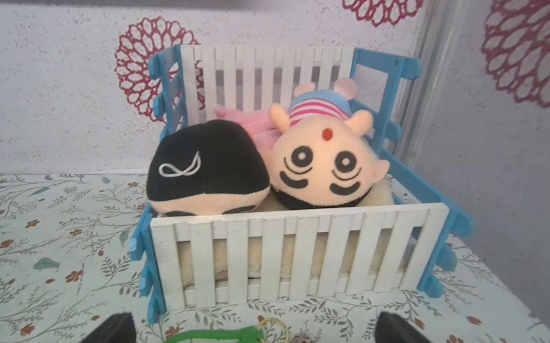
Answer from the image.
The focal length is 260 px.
> Compared to point [372, 180], how much farther from the lens is point [99, 33]? (Unit: m) Just the number.
0.154
> Compared to point [360, 141], how much farther from the lens is point [514, 172]? (Unit: m) Just the number.
0.052
> Compared to point [59, 303], how much farther from the lens is point [24, 235]? (Unit: m) Just the number.
0.080
> Compute the norm of the vector from point [59, 303] to point [24, 235]. (Unit: m) Just the number.
0.153
> Estimate the distance between the camera and point [58, 147]. (Unit: m) Just the number.
0.495
> Taking depth into account, what's the distance between point [360, 141] and point [99, 33]? (Unit: m) Just the number.
0.463
> Find the distance between point [372, 180] and point [58, 147]. (Unit: m) Just the number.
0.580
